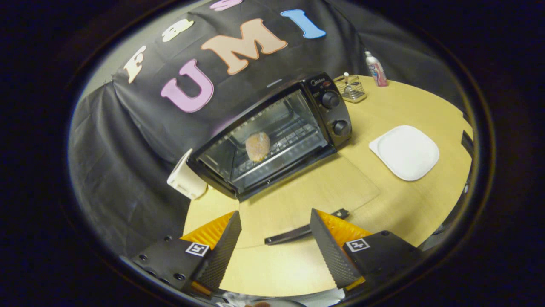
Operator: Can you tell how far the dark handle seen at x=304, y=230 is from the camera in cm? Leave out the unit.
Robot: 19.3
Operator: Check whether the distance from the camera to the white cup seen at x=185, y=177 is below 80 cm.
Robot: Yes
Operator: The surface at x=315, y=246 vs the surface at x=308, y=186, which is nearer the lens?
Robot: surface at x=315, y=246
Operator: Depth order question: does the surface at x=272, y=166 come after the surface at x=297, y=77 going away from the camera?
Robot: Yes
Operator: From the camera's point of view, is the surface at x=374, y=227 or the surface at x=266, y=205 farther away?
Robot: surface at x=266, y=205
